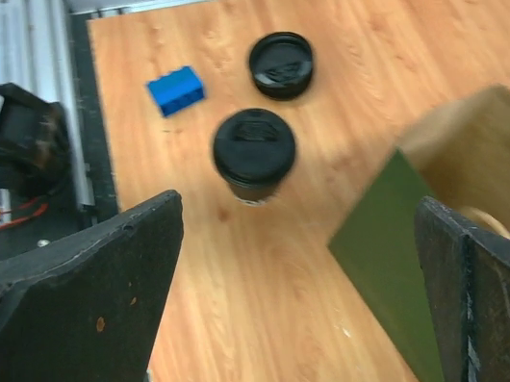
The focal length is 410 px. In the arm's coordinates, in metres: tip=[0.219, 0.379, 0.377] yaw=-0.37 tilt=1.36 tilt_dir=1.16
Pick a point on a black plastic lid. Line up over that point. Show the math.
Black plastic lid: pixel (280, 60)
Where the gripper would land: (262, 314)
Error right in the picture: about 0.005 m
Error up in the picture: about 0.324 m
Picture right, in the arm's axes = (cos(yaw), sin(yaw)) = (cos(-0.37), sin(-0.37)) = (0.932, -0.362)
Picture up, in the arm's axes = (-sin(yaw), cos(yaw)) = (0.362, 0.932)
Move = error right * picture right + error up * picture up = 0.005 * (0.932, -0.362) + 0.324 * (0.362, 0.932) = (0.122, 0.300) m
Goal = tip + move = (0.219, 0.379) + (0.122, 0.300) = (0.341, 0.679) m
Distance to move = sqrt(0.122^2 + 0.300^2) = 0.324 m
Lined up already (within 0.02 m)? 0.324 >= 0.02, so no
